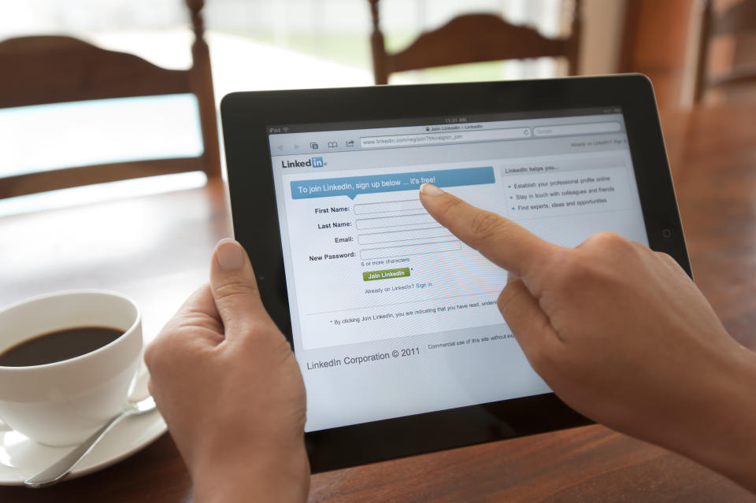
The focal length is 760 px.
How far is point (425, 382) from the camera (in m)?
0.395
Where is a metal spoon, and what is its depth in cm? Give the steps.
Position in the image: (85, 447)
Edge pixels: (27, 486), (151, 397)
Apparent span = √((151 - 27)² + (486 - 397)²) = 153 px
Physical span ≈ 7.7 cm
Distance from the camera = focal length · physical span / apparent span = 760 · 7.7 / 153 = 38.2 cm
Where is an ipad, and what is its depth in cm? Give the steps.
Position in the image: (407, 267)
Edge pixels: (240, 383), (650, 84)
Apparent span = √((650 - 240)² + (383 - 84)²) = 507 px
Physical span ≈ 27.0 cm
Distance from the camera = focal length · physical span / apparent span = 760 · 27.0 / 507 = 40.5 cm
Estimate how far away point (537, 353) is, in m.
0.350
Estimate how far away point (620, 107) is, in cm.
45.3
